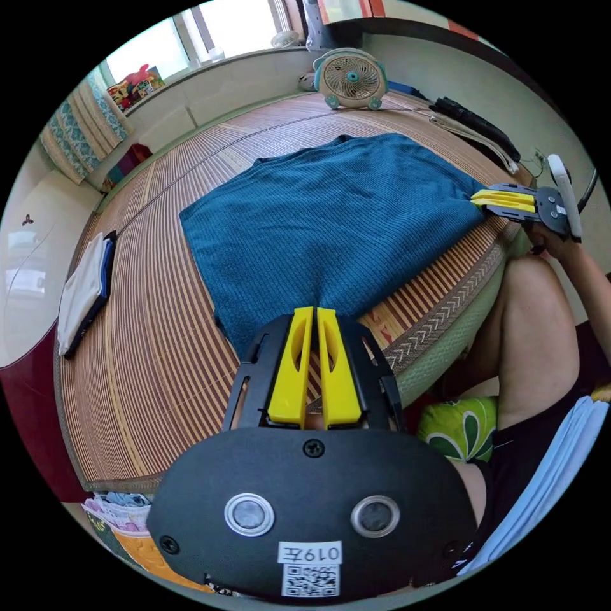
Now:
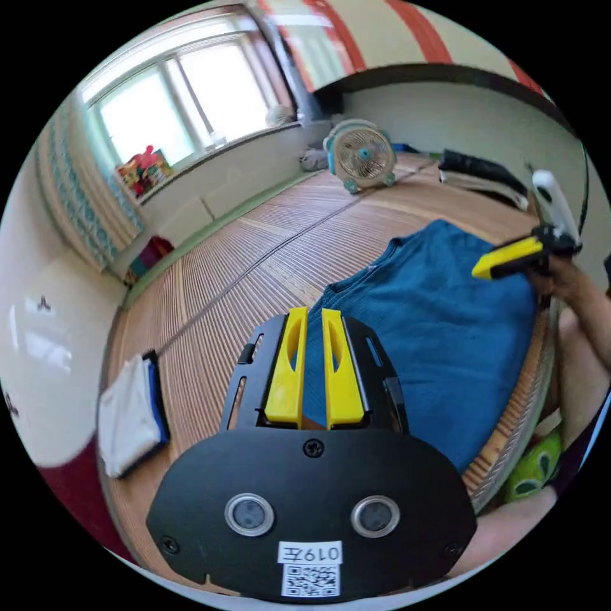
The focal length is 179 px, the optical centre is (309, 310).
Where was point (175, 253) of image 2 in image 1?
[152, 158]
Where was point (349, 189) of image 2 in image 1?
[330, 105]
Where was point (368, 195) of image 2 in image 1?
[346, 111]
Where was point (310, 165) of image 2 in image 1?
[309, 85]
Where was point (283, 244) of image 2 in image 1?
[244, 138]
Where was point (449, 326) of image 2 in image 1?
[352, 191]
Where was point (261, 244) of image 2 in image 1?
[227, 139]
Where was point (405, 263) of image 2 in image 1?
[337, 149]
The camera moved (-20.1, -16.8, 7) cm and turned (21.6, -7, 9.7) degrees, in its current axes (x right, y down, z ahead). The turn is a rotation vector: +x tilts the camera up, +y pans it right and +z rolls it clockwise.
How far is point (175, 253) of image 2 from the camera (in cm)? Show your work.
In image 1: (152, 158)
Lens distortion: too large to triangulate
Estimated depth ≈ 134.5 cm
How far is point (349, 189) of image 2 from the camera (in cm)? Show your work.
In image 1: (330, 105)
Lens distortion: too large to triangulate
Estimated depth ≈ 91.2 cm
